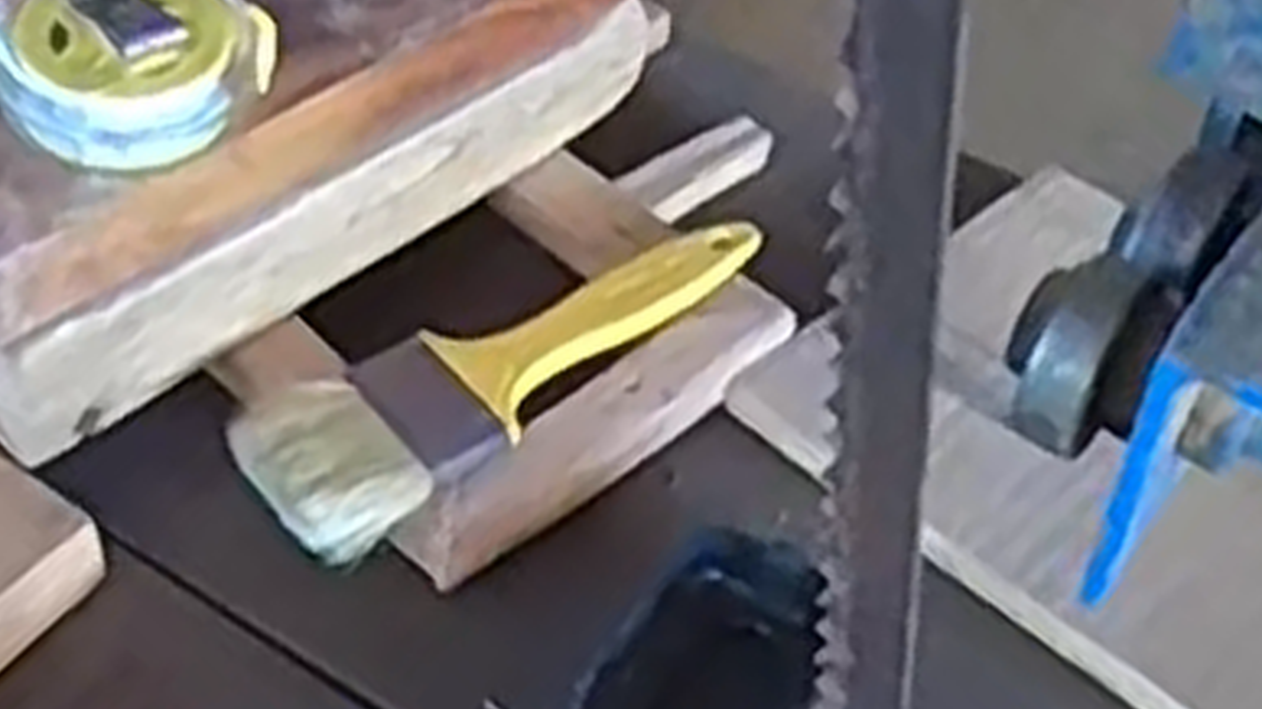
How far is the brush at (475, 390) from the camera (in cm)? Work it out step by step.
Edge pixels: (299, 545), (747, 221)
Actual size parallel to the image plane ≈ 15.8 cm
Size in the image = sqrt((747 - 299)^2 + (545 - 221)^2) = 553 px
Focal length ≈ 1940 px
Depth = focal length * actual size / size in the image = 1940 * 15.8 / 553 = 55.4 cm
